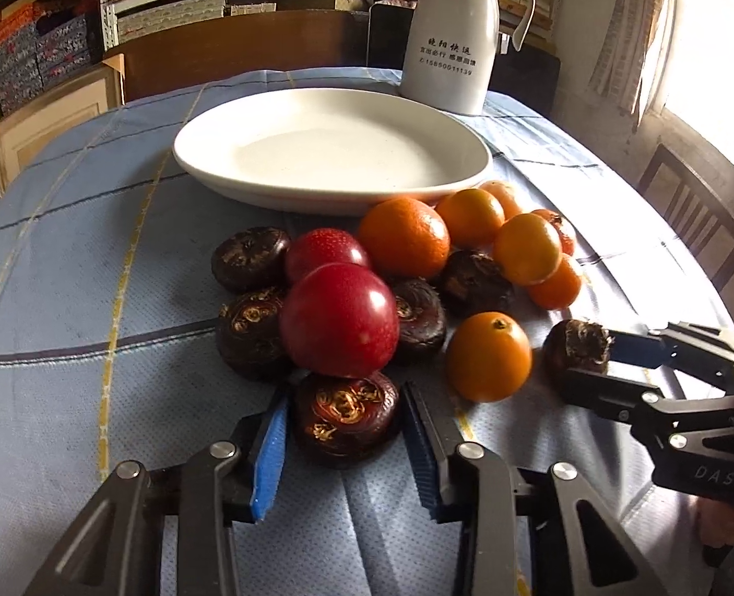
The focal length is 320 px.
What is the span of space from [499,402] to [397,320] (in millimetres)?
72

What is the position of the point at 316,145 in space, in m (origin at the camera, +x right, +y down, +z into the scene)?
(-0.043, -0.136, 0.261)

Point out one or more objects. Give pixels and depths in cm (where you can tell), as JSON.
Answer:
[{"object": "red plum", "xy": [340, 320], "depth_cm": 9.2}, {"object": "white plate", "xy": [204, 158]}, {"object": "blue cloth", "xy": [48, 281]}, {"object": "dark chestnut", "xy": [348, 419], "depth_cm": 10.0}, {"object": "jug", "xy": [447, 41]}]

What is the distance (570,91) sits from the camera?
1.068m

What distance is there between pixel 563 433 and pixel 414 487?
79 millimetres

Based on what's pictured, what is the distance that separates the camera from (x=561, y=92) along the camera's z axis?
3.653 feet

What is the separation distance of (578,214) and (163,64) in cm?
122.5

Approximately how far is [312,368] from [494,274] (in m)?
0.106

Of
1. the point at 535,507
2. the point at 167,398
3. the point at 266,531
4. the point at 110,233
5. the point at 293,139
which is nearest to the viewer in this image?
the point at 535,507

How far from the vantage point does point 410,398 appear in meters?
0.106

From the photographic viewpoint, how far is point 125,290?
14.7 centimetres

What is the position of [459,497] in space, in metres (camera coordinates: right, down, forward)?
(0.023, 0.047, 0.064)

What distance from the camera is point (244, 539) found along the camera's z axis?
0.277ft

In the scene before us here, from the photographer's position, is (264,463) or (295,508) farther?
(295,508)

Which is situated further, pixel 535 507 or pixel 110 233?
pixel 110 233

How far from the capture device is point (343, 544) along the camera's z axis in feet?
0.293

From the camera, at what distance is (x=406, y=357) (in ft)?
0.420

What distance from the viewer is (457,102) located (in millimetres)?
407
